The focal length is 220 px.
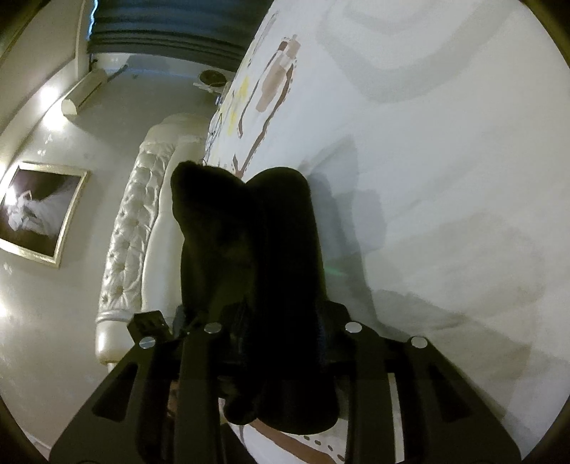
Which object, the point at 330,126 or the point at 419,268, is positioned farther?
the point at 330,126

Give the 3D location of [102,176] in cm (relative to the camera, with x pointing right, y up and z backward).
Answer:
(-162.7, 47.4, -137.8)

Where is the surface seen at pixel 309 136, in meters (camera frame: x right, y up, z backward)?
(0.018, 0.072, -0.157)

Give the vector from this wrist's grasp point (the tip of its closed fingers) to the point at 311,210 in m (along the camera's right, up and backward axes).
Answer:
(0.014, 0.049, -0.001)

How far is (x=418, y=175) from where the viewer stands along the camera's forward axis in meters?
0.073

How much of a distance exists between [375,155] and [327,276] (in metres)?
0.069

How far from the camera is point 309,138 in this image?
15.7 centimetres

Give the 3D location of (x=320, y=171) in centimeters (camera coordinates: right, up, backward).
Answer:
(2.3, 3.9, -13.8)

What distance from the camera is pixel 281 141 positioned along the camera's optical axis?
208mm

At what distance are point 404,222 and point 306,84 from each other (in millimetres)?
169

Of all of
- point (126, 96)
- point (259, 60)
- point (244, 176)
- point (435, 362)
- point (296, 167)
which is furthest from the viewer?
point (126, 96)

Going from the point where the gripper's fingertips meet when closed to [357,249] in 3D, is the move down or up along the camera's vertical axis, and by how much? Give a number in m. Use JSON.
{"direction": "up", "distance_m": 0.027}

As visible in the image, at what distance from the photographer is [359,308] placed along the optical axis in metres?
0.092

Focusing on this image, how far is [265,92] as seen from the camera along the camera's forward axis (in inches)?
12.30

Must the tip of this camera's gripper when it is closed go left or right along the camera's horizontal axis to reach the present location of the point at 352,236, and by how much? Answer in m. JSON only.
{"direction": "right", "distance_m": 0.032}

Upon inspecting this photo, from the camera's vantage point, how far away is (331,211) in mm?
122

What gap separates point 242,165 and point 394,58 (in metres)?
0.300

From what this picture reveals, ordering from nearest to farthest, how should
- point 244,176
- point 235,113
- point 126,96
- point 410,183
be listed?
point 410,183, point 244,176, point 235,113, point 126,96

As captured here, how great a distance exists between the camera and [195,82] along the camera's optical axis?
2.006 meters

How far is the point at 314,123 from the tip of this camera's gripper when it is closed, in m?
0.122

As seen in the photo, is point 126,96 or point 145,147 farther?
point 126,96

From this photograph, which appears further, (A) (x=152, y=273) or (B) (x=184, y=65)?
(B) (x=184, y=65)

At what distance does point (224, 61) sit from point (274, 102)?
2.940m

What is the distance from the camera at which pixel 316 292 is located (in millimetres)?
105

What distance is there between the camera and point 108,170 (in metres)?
1.422

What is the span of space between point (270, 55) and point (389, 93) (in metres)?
0.409
